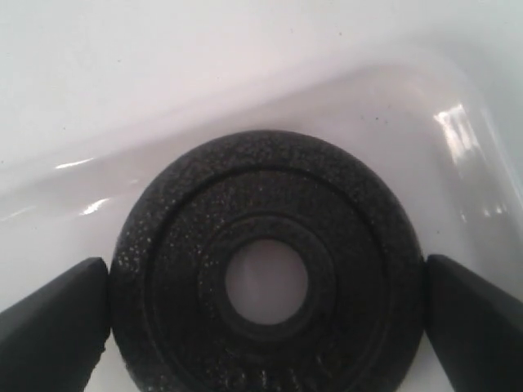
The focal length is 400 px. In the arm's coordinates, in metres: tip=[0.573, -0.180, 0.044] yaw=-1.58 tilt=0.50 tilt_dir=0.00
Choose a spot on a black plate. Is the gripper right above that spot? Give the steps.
Black plate: at (265, 269)
Going straight down, the gripper lands at: (266, 280)
Gap right in the image ~ 0.000 m
Gap up in the image ~ 0.003 m
Image right, in the arm's axes = (cos(yaw), sin(yaw)) = (cos(-1.58), sin(-1.58)) = (-0.009, -1.000)
Image up, in the arm's axes = (-sin(yaw), cos(yaw)) = (1.000, -0.009)
Move = gap right * image right + gap up * image up = 0.000 * (-0.009, -1.000) + 0.003 * (1.000, -0.009) = (0.003, 0.000) m
Goal = tip + move = (0.573, -0.180) + (0.003, 0.000) = (0.576, -0.180) m
Length of the move = sqrt(0.003**2 + 0.000**2) = 0.003 m
Lined up (within 0.02 m)? 0.003 < 0.02, so yes
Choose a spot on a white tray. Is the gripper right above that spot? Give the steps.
White tray: at (384, 107)
Going straight down, the gripper lands at: (266, 280)
Gap right in the image ~ 0.041 m
Gap up in the image ~ 0.058 m
Image right, in the arm's axes = (cos(yaw), sin(yaw)) = (cos(-1.58), sin(-1.58)) = (-0.009, -1.000)
Image up, in the arm's axes = (-sin(yaw), cos(yaw)) = (1.000, -0.009)
Move = gap right * image right + gap up * image up = 0.041 * (-0.009, -1.000) + 0.058 * (1.000, -0.009) = (0.058, -0.042) m
Goal = tip + move = (0.573, -0.180) + (0.058, -0.042) = (0.631, -0.222) m
Length of the move = sqrt(0.058**2 + (-0.042)**2) = 0.072 m
Lined up (within 0.02 m)? 0.072 >= 0.02, so no
